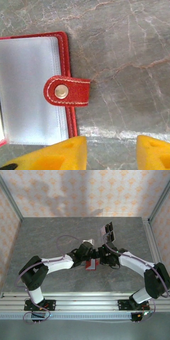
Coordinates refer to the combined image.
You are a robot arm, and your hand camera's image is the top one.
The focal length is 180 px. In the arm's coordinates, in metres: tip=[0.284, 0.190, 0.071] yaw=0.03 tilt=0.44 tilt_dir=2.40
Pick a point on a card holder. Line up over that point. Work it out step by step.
Card holder: pixel (27, 100)
Spot straight below the gripper: (132, 109)
Error right in the picture: about -0.096 m
Error up in the picture: about 0.002 m
Picture right, in the arm's axes = (cos(yaw), sin(yaw)) = (cos(0.03), sin(0.03)) = (1.000, 0.030)
Picture up, in the arm's axes = (-sin(yaw), cos(yaw)) = (-0.030, 1.000)
Move = error right * picture right + error up * picture up = -0.096 * (1.000, 0.030) + 0.002 * (-0.030, 1.000) = (-0.096, -0.001) m
Goal = tip + move = (0.284, 0.190) + (-0.096, -0.001) = (0.188, 0.189) m
Distance to move = sqrt((-0.096)^2 + (-0.001)^2) = 0.096 m
Already lined up (within 0.02 m)? 0.096 >= 0.02, so no
